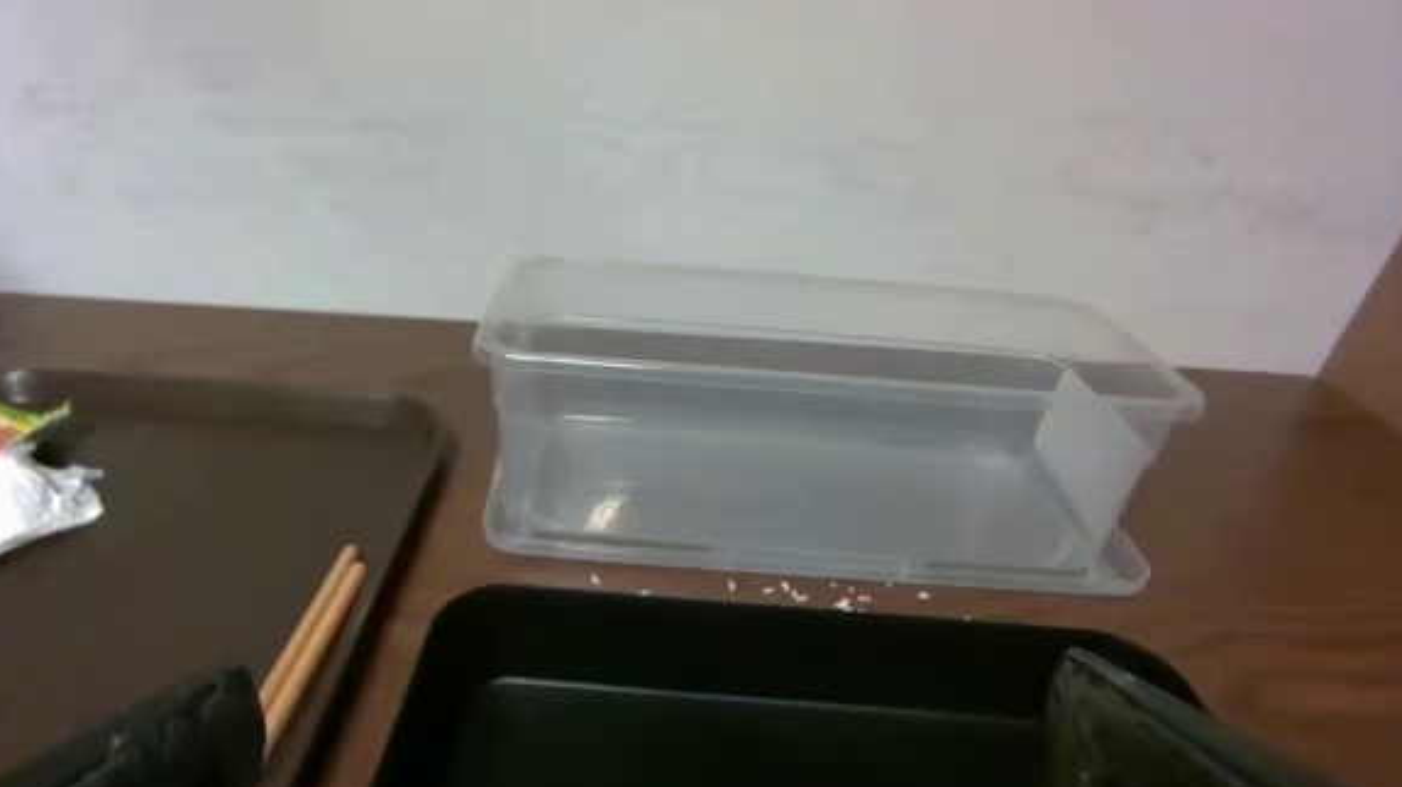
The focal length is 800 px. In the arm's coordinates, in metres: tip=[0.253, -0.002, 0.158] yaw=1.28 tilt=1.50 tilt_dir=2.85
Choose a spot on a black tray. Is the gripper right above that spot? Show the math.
Black tray: at (646, 736)
Spot straight below the gripper: below the picture
Offset right in the picture ≈ 0.009 m
Offset up in the picture ≈ 0.136 m
Picture right, in the arm's axes = (cos(yaw), sin(yaw)) = (cos(1.28), sin(1.28)) = (0.287, 0.958)
Picture up, in the arm's axes = (-sin(yaw), cos(yaw)) = (-0.958, 0.287)
Move = offset right × picture right + offset up × picture up = 0.009 × (0.287, 0.958) + 0.136 × (-0.958, 0.287) = (-0.128, 0.048) m
Goal = tip + move = (0.253, -0.002) + (-0.128, 0.048) = (0.125, 0.046) m
Length of the move = √((-0.128)² + 0.048²) = 0.137 m
Lined up (within 0.02 m)? 0.137 ≥ 0.02, so no
